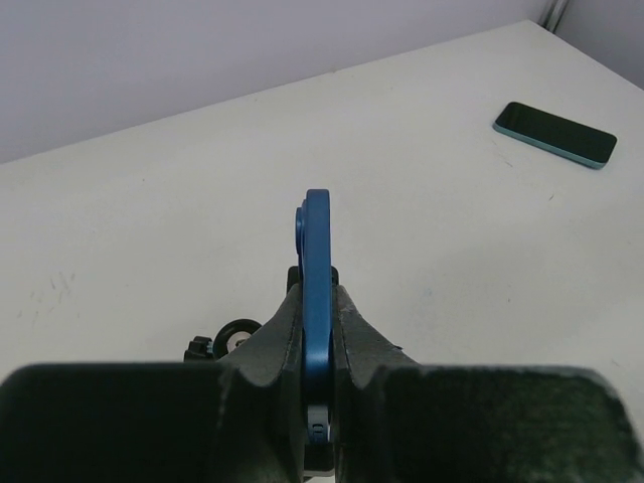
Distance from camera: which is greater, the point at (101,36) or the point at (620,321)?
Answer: the point at (101,36)
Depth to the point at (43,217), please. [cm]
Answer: 45.7 cm
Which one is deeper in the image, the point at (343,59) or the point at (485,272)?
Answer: the point at (343,59)
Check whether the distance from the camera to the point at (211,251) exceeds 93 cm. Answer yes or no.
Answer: no
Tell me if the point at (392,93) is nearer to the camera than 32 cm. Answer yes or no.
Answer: no
